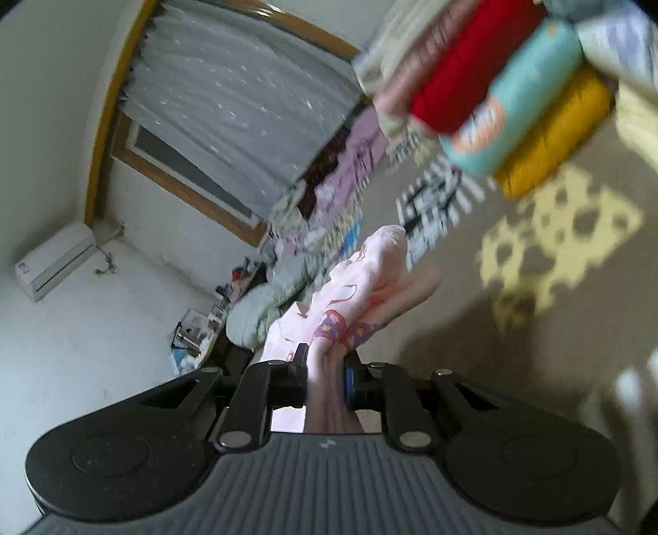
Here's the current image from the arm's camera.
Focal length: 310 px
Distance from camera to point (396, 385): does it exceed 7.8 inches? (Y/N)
N.
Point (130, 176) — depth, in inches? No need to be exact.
81
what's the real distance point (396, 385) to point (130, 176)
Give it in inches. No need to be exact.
107
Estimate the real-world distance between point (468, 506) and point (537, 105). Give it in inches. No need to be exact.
10
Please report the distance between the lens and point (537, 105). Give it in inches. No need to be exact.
7
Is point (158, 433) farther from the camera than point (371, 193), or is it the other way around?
point (371, 193)
